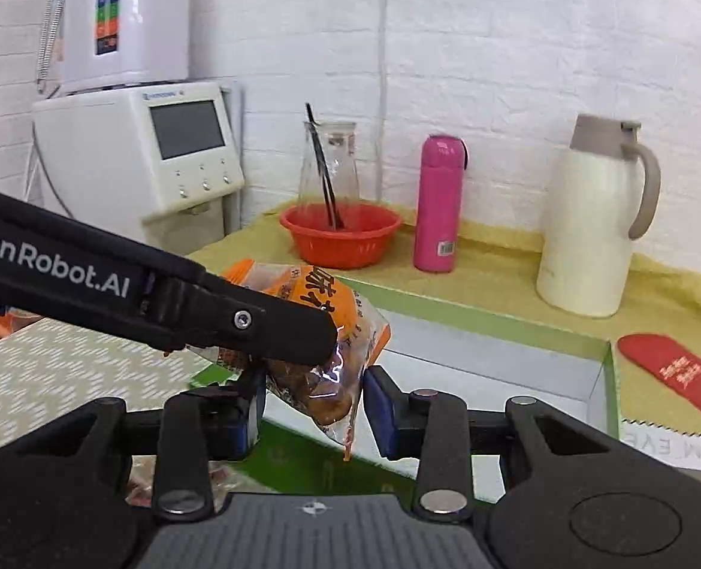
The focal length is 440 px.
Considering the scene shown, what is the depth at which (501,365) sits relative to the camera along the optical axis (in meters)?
0.393

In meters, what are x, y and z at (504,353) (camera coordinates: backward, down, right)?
(-0.389, 0.064, 0.140)

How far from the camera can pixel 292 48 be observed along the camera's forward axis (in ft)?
2.344

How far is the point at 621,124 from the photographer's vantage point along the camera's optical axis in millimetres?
452

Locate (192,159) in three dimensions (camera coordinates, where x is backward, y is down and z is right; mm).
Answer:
(-719, -216, -272)

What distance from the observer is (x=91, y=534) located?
0.143 ft

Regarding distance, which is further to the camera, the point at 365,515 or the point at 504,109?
the point at 504,109

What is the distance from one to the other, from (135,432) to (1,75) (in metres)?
1.092

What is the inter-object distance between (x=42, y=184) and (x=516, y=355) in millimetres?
994

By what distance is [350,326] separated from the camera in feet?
0.477

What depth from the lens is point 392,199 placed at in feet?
2.426

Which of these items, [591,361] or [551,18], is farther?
[551,18]

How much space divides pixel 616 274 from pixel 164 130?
0.715m

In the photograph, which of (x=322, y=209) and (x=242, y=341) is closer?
(x=242, y=341)

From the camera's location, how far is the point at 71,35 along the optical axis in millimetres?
653

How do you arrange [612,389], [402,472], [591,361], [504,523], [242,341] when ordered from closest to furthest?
[504,523] < [242,341] < [402,472] < [612,389] < [591,361]

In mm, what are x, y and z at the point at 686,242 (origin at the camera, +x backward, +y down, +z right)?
(-538, -56, 515)

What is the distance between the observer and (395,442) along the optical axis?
3.84 inches

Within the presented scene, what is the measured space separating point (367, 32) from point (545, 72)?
293 mm

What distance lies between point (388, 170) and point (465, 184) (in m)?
0.131

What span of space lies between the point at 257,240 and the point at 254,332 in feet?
2.095

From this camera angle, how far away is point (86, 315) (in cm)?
9.1

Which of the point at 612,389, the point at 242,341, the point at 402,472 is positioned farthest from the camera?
the point at 612,389
